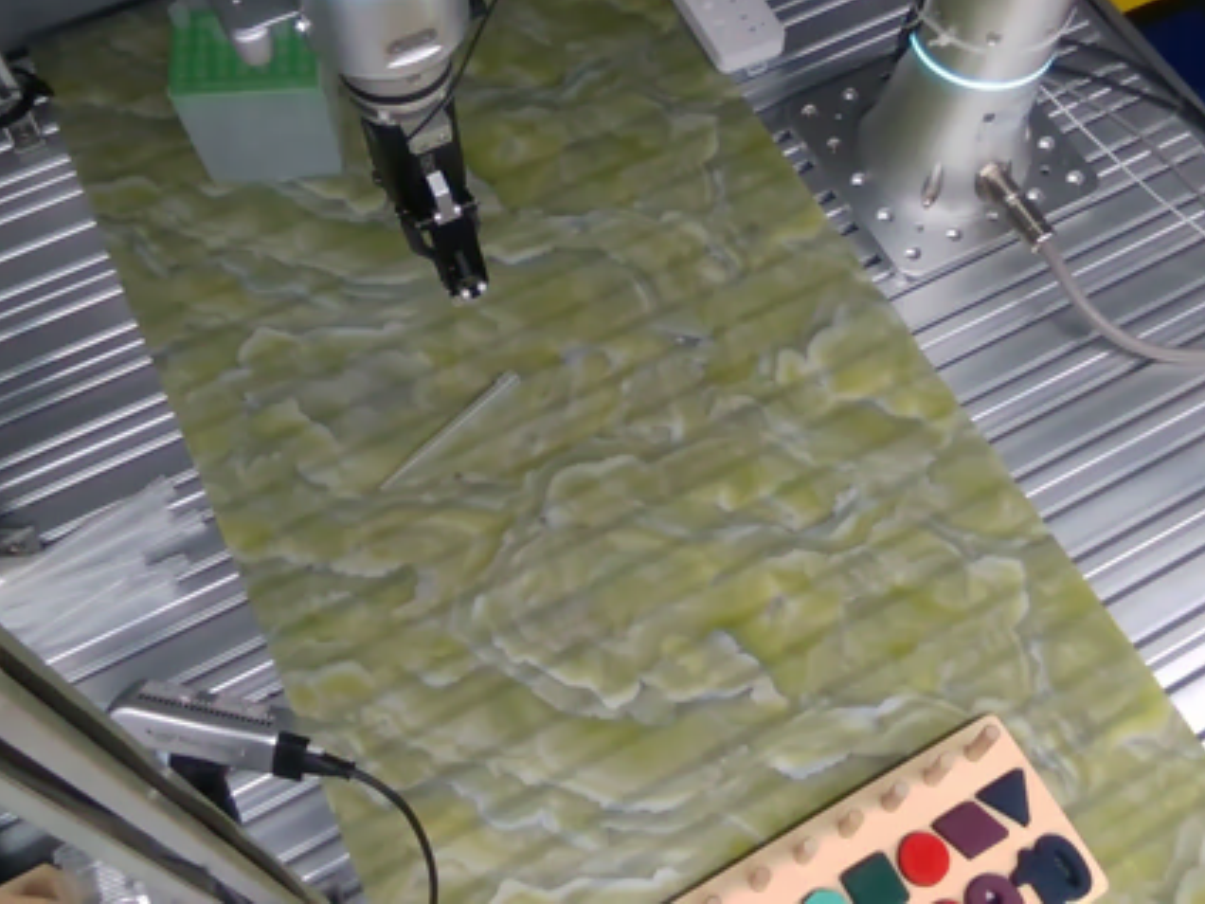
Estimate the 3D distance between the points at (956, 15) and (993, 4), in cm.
3.5
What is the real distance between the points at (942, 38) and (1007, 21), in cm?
6.0
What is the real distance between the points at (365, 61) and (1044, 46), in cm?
58.1
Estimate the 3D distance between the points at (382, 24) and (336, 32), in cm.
2.8
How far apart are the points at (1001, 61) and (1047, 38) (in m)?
0.038
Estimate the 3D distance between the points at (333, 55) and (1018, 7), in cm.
53.9
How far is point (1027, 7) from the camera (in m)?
0.997
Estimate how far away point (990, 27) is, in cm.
101.9
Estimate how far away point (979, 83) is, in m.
1.074
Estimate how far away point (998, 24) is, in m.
1.014
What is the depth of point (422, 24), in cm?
71.5
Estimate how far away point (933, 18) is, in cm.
105.1
